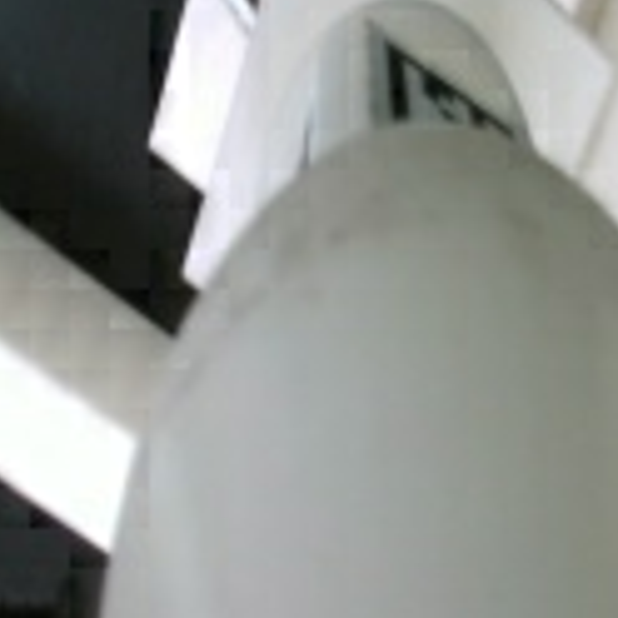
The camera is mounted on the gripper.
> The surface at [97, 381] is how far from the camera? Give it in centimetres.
About 18.9 cm.
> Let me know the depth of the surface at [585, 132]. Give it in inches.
The camera is 5.1 in from the surface at [585, 132].
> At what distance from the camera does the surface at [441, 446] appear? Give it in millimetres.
About 54 mm from the camera.
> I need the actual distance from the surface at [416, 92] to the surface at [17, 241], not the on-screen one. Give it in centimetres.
13.1 cm
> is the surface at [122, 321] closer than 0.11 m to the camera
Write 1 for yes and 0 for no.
0
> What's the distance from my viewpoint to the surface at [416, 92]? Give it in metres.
0.098 m, roughly.
